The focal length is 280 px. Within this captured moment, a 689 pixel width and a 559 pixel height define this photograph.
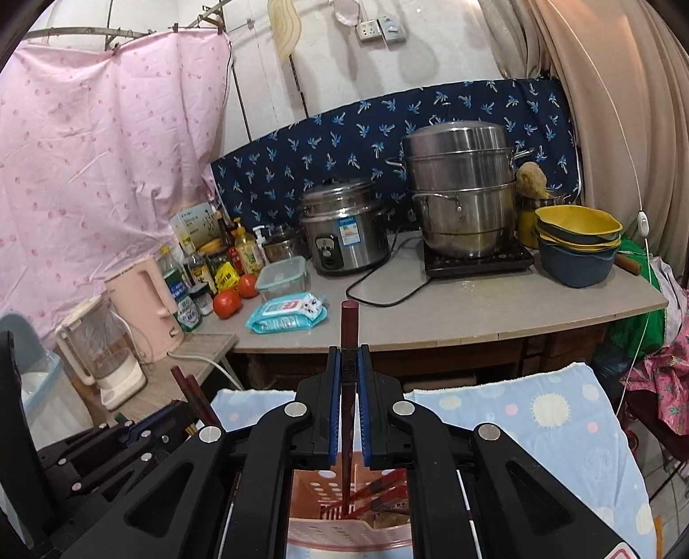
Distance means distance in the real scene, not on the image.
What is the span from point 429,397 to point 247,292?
0.637 meters

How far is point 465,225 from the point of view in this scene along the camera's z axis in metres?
0.584

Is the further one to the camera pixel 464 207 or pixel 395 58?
pixel 395 58

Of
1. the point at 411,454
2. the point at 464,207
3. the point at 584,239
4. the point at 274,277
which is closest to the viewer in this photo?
the point at 411,454

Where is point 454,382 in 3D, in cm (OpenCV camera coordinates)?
(27.0, 25.2, 60.8)

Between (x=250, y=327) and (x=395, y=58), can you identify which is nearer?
(x=250, y=327)

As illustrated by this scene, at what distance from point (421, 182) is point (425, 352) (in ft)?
1.300

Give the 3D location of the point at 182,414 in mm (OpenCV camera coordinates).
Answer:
(-111, 91, 148)

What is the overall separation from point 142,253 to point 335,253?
2.136ft

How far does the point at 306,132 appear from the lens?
0.906 m

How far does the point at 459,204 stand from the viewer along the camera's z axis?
0.558m

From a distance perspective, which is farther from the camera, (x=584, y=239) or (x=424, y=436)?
(x=584, y=239)

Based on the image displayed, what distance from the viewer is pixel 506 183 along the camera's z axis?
53.6 centimetres

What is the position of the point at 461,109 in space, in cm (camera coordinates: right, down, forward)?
(39.0, -57.7, 74.2)

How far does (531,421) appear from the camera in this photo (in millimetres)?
277

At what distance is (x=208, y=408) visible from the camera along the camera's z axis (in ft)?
0.659

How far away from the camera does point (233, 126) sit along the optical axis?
3.447 feet

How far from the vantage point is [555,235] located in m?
0.462

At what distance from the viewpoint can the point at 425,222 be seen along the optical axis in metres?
0.664

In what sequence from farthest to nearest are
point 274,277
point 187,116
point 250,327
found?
point 187,116, point 274,277, point 250,327

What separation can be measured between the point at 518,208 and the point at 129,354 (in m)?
1.129

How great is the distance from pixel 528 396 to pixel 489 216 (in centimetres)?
40.9

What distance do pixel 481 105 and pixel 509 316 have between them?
0.727 metres
